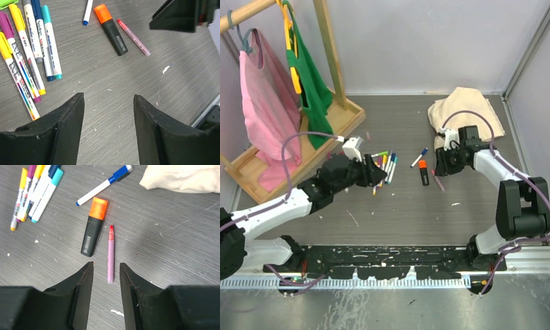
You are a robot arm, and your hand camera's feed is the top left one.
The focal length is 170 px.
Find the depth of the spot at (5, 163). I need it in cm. ~4.5 cm
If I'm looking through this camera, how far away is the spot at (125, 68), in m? ~0.356 m
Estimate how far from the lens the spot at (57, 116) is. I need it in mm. ~94 mm
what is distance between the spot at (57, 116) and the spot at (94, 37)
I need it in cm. ~25.7 cm
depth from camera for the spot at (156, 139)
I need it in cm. ~7.6 cm
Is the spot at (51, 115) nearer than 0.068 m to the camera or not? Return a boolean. false
